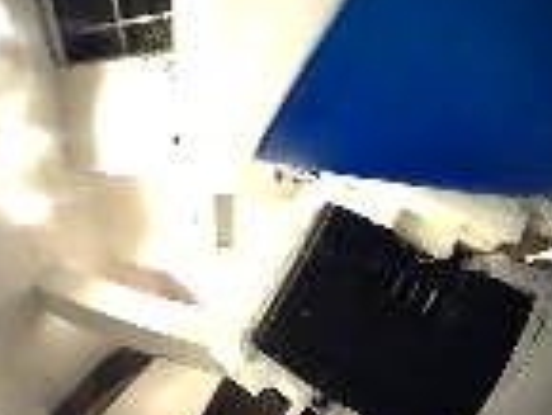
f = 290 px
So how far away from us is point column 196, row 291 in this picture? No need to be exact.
About 13 ft.

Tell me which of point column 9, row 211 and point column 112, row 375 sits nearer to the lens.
Point column 9, row 211 is nearer.

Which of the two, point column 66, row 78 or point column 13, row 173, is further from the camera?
My answer is point column 66, row 78.

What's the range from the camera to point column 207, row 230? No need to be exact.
It's roughly 12 ft from the lens.

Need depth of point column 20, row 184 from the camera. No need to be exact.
It's roughly 8 ft from the lens.

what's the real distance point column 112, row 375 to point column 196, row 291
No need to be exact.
approx 7 ft

